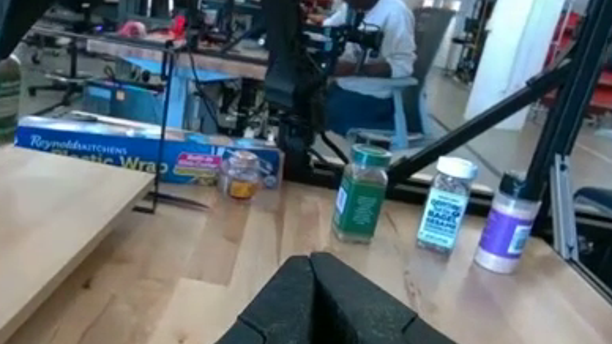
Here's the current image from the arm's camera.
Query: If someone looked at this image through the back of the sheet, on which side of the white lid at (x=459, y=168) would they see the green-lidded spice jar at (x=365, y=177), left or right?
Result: right
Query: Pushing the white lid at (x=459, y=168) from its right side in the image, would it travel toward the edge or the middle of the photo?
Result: the middle
